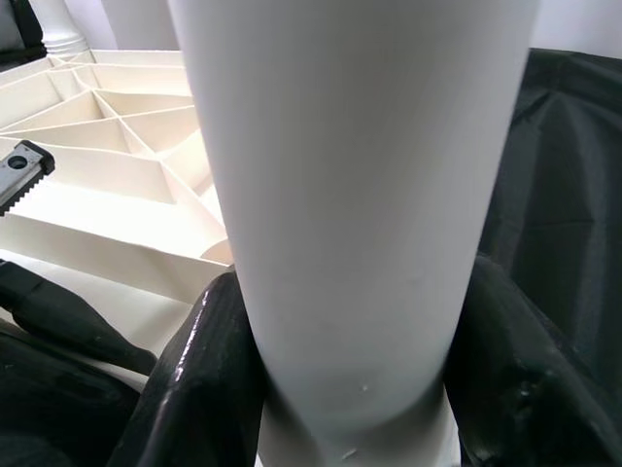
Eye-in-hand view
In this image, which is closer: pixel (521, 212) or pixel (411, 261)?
pixel (411, 261)
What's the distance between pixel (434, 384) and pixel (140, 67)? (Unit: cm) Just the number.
47.1
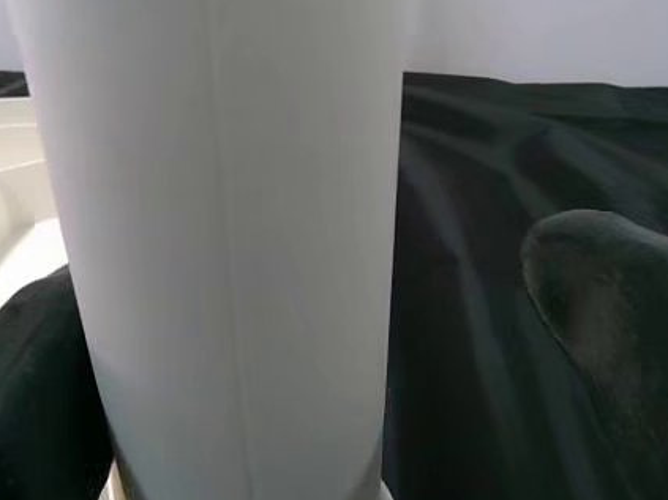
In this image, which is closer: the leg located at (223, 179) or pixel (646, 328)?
leg located at (223, 179)
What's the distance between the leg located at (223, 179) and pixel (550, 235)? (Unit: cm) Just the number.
6.1
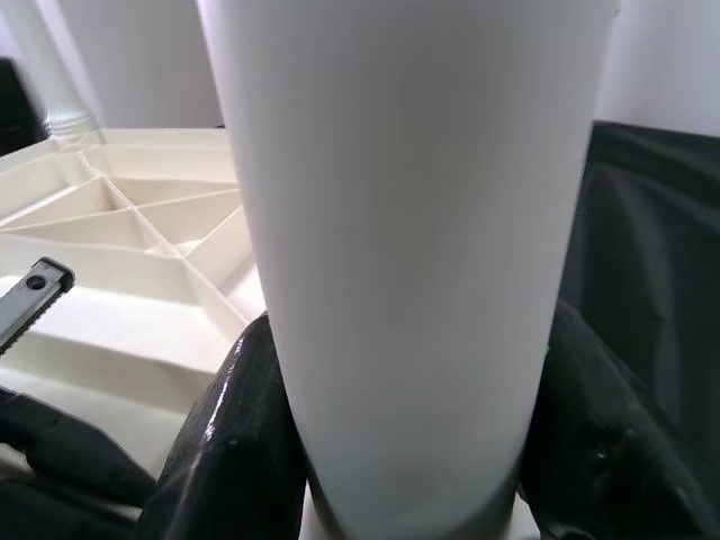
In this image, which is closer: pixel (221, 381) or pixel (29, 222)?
pixel (221, 381)
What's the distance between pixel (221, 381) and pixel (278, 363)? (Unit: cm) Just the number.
0.8
